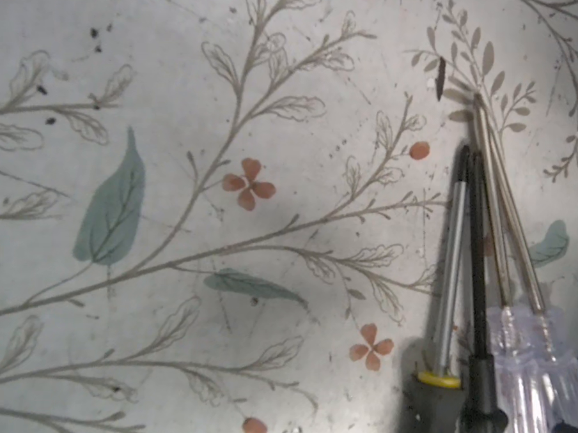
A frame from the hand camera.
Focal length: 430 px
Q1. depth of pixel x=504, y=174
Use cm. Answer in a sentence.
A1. Measured from the camera, pixel x=504, y=174 is 14.6 cm away.

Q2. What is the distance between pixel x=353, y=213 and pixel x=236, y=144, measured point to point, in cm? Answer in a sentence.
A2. distance from pixel x=353, y=213 to pixel x=236, y=144 is roughly 4.1 cm

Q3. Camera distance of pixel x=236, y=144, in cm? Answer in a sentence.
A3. Pixel x=236, y=144 lies at roughly 13.7 cm from the camera.

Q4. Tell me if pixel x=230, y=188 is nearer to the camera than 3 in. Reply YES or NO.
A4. NO.

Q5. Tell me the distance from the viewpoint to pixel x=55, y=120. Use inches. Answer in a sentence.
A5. The estimated depth of pixel x=55, y=120 from the camera is 5.2 in.

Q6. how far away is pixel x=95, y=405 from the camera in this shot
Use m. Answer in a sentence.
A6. Looking through the camera, pixel x=95, y=405 is about 0.128 m away.

